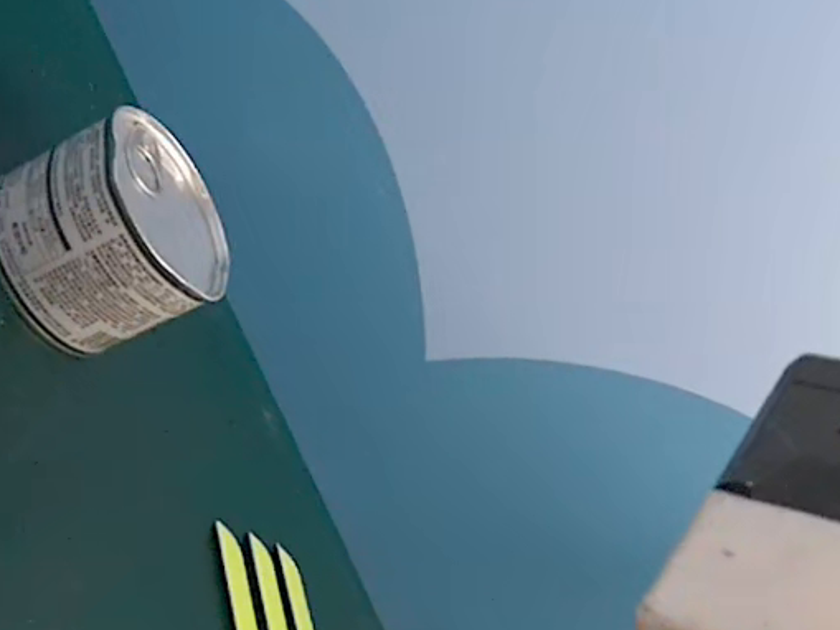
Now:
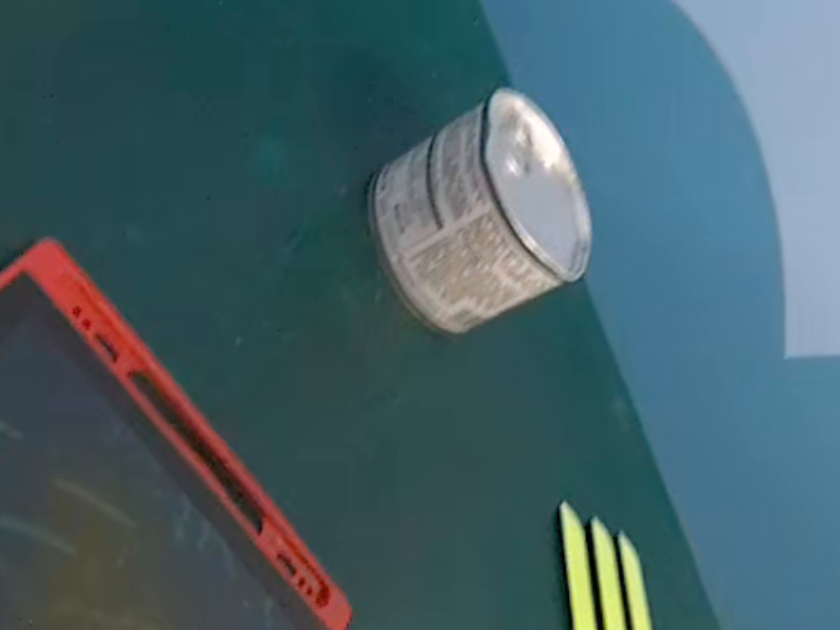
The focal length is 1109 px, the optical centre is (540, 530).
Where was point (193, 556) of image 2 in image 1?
out of view
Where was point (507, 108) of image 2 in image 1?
[131, 124]
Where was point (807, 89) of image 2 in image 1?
[433, 106]
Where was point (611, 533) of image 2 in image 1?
[269, 547]
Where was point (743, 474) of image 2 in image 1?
[393, 474]
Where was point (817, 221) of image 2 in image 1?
[450, 232]
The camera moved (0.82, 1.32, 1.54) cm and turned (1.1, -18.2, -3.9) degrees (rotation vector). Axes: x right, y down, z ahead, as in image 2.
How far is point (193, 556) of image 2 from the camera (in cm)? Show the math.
Match in image 1: out of view, so can't triangulate
Estimated depth ≈ 31.9 cm
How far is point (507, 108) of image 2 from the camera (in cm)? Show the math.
Match in image 1: (131, 124)
Lens distortion: small, but non-square pixels can throw off triangulation
Estimated depth ≈ 43.1 cm
